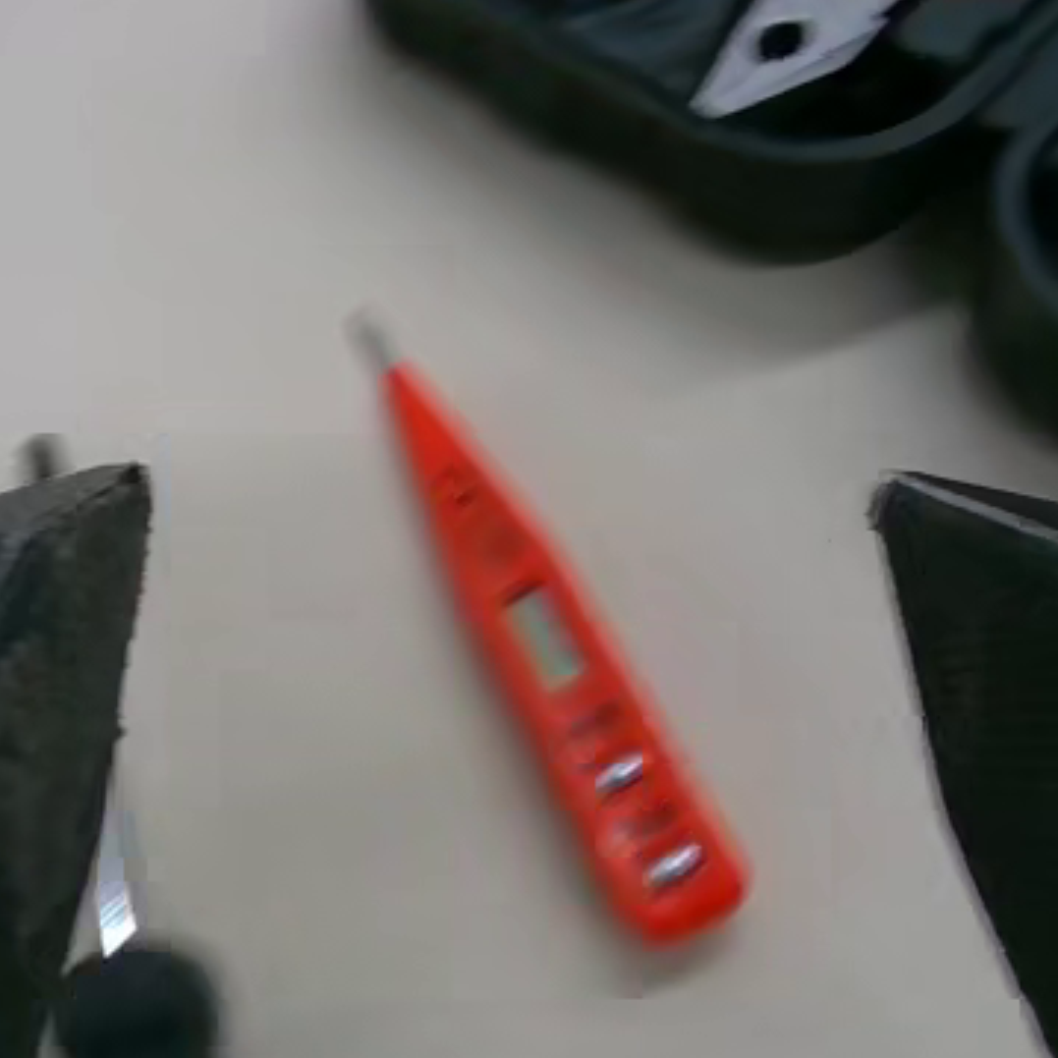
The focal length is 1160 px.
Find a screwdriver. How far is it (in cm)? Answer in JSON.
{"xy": [661, 853], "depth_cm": 16.8}
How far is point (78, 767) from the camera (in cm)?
7.8
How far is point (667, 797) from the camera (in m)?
0.172
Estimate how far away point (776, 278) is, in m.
0.217
